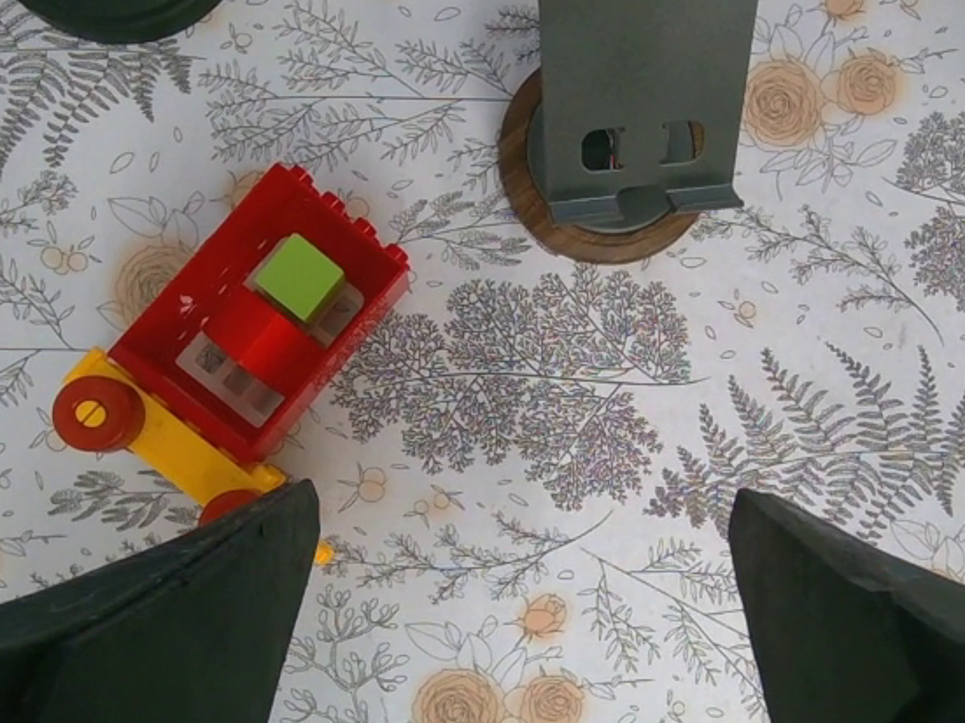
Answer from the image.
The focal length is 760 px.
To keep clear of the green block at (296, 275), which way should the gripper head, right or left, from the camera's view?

right

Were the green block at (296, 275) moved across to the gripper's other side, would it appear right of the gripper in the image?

yes

